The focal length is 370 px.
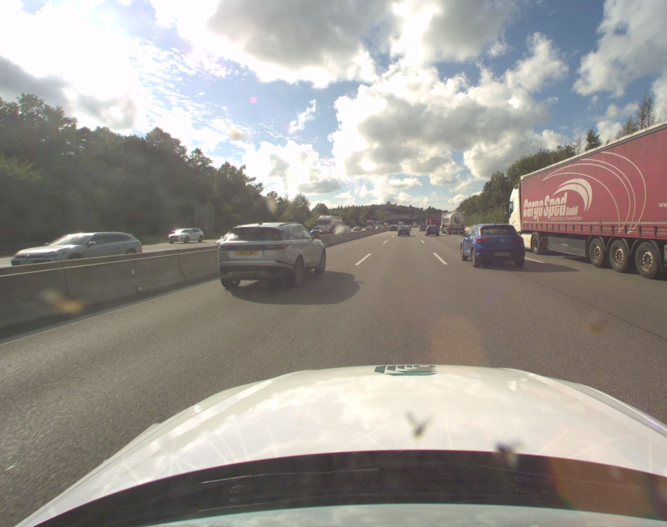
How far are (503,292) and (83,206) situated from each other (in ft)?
216

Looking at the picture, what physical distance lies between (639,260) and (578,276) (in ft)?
5.75

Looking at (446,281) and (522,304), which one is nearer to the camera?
(522,304)

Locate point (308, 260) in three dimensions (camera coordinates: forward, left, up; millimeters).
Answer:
(10711, 611, 96)

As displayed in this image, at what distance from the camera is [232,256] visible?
24.6 ft

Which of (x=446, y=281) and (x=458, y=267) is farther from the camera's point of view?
(x=458, y=267)

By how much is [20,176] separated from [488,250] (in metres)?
42.1

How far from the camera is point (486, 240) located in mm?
10957

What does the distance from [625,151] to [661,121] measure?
160 cm

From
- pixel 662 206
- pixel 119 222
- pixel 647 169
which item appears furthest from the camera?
pixel 119 222

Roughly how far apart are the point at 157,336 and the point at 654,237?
10.9 metres

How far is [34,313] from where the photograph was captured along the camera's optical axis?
292 inches

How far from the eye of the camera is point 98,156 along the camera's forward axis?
5908 centimetres

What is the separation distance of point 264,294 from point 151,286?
3.48 meters

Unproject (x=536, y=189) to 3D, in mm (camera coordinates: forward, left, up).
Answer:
(16255, -9742, 3432)

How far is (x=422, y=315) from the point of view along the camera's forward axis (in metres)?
6.25

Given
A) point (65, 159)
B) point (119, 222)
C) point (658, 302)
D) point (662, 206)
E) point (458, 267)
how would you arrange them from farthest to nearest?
1. point (119, 222)
2. point (65, 159)
3. point (458, 267)
4. point (662, 206)
5. point (658, 302)

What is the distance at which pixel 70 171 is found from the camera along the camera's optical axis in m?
53.9

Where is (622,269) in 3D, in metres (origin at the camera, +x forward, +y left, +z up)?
(10.06, -8.75, -0.26)

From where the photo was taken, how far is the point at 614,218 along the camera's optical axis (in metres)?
9.90

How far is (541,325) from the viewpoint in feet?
17.1

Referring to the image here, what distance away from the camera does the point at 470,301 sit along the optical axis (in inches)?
285

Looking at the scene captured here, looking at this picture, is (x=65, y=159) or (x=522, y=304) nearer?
(x=522, y=304)
